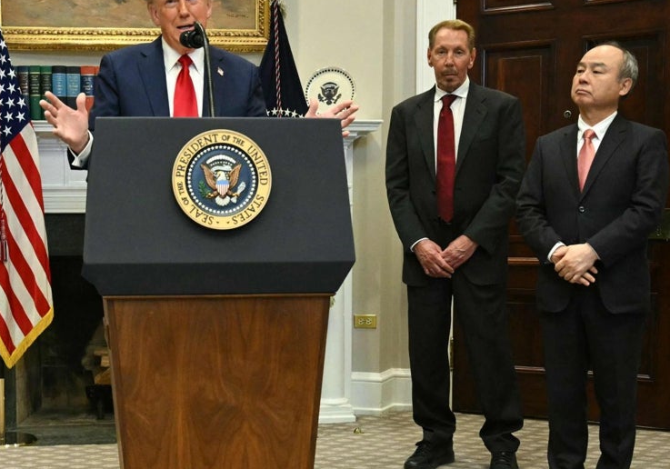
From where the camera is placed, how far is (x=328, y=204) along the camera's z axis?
8.37ft

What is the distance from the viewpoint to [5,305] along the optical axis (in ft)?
17.3

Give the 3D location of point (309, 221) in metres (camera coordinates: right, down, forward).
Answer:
(-0.06, -0.03, 2.54)

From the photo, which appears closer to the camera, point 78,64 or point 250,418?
point 250,418

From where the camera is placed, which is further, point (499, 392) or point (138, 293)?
point (499, 392)

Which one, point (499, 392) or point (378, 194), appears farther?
point (378, 194)

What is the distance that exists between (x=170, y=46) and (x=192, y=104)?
17 cm

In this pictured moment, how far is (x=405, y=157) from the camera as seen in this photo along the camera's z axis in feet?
14.9

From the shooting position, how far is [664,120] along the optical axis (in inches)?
207

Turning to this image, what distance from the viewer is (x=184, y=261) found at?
2.47m

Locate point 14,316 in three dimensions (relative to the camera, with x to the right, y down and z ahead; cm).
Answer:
(-148, 38, 529)

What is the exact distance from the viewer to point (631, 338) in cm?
367

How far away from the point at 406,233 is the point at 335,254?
1904mm

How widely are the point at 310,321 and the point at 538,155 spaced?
1.57 metres

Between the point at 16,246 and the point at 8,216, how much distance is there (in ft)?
0.46

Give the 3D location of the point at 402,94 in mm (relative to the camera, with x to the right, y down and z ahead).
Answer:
(349, -722, 5867)

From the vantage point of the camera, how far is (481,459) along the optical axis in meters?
4.62

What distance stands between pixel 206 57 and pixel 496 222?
6.19 ft

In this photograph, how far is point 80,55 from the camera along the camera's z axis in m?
5.66

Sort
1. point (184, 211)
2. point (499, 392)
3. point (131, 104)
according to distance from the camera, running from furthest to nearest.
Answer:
point (499, 392) → point (131, 104) → point (184, 211)

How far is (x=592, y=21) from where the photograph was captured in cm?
543

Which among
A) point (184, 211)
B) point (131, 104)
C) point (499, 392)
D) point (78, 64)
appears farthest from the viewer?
point (78, 64)

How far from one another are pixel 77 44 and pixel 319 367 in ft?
11.2
